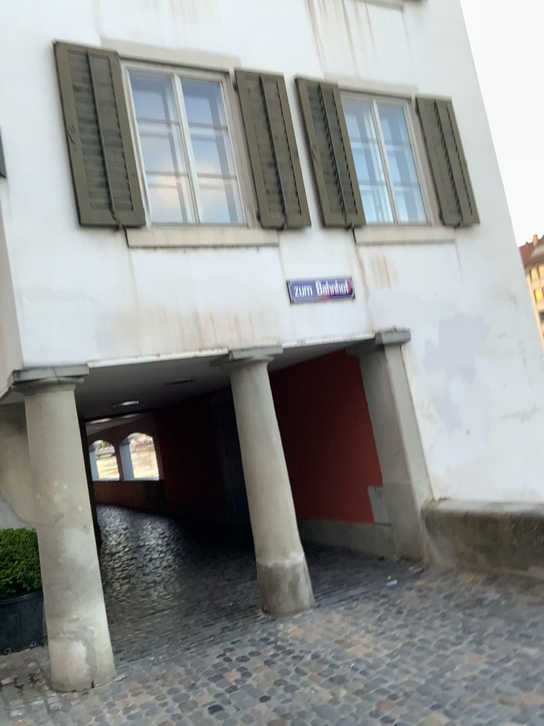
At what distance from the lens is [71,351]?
447 centimetres

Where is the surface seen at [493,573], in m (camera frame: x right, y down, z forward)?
(1.82, 1.78, 4.97)

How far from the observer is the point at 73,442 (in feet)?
14.3

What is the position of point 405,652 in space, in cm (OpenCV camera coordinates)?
(84, 185, 377)

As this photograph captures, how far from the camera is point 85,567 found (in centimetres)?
427

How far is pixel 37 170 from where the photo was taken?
4.53m

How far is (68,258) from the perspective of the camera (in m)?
4.60

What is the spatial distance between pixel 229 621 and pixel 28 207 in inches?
139

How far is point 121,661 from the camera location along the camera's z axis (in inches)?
171

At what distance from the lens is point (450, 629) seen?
13.1 ft

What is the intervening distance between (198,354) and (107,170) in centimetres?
161

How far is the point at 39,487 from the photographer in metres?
4.28

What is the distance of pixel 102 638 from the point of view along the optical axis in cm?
420

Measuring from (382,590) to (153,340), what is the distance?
9.02 ft

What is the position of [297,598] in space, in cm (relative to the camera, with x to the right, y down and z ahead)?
(21, 191, 475)
